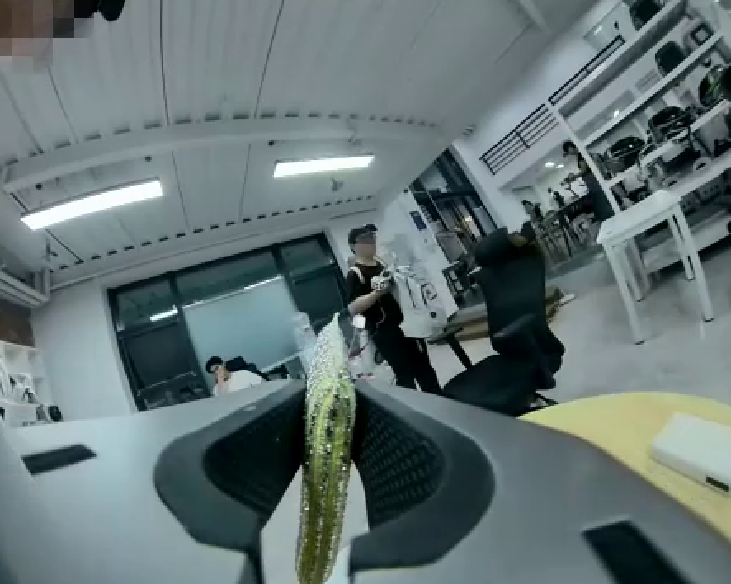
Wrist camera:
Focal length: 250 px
The spot at pixel (304,225) is further than the spot at pixel (134,355) by how much?
=> 1.52 m.
Is the spot at pixel (264,317) nearer to the point the photo was taken from than the spot at pixel (439,51)? (Y/N)
=> N.
Tell me how far into the scene the spot at pixel (320,244) sits, measured from the camera.
=> Estimated at 4.86 m.
Quick one: depth of the spot at pixel (403,154)?
=> Its depth is about 3.96 m.
For this image, determine the depth of the spot at pixel (274,55).
=> 1.35 m or so.
Tell me how far it is between the spot at pixel (320,244) and the spot at pixel (264,317).
=> It's about 1.82 m.
